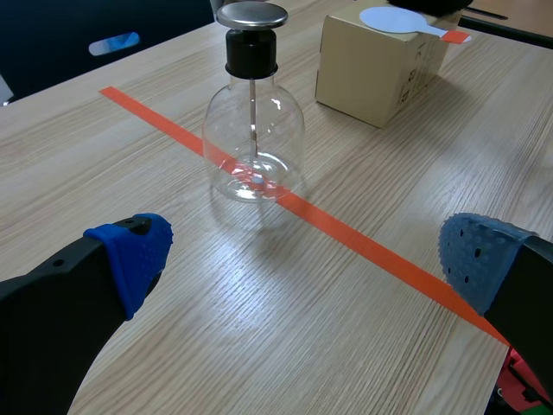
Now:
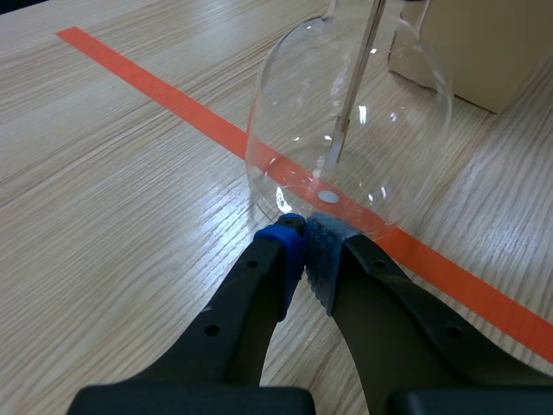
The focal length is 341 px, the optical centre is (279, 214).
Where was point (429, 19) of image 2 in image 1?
[330, 71]
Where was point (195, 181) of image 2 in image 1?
[180, 173]
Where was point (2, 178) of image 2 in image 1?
[72, 175]
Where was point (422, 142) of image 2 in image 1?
[323, 147]
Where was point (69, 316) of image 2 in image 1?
hidden
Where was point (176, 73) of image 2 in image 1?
[173, 113]
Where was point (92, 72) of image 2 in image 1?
[121, 114]
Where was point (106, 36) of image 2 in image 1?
[130, 91]
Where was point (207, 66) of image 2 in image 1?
[193, 107]
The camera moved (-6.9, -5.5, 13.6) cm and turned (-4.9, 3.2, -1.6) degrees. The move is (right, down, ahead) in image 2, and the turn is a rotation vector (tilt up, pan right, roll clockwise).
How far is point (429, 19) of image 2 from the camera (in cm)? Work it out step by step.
In image 1: (330, 71)
Lens distortion: small
With the camera's turn undone = (330, 71) rotated by (4.9, -3.2, 1.6) degrees = (317, 38)
Parallax in x = 317 − 429 = -112 px
Pixels from centre = 317 − 279 = 38 px
Depth = (focal length × move right − pixels from centre × move ahead) ÷ parallax = (341 × (-6.9) − 38 × 13.6) ÷ (-112) = (-2352.9 − 516.8) ÷ (-112) = -2869.7 ÷ (-112) = 25.6 cm
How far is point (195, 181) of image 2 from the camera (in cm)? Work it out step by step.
In image 1: (180, 173)
Lens distortion: small
With the camera's turn undone = (180, 173) rotated by (4.9, -3.2, 1.6) degrees = (159, 139)
Parallax in y = 139 − 181 = -42 px
Pixels from centre = 139 − 214 = -75 px
Depth = (focal length × move down − pixels from centre × move ahead) ÷ parallax = (341 × (-5.5) − (-75) × 13.6) ÷ (-42) = (-1875.5 − (-1020)) ÷ (-42) = -855.5 ÷ (-42) = 20.4 cm
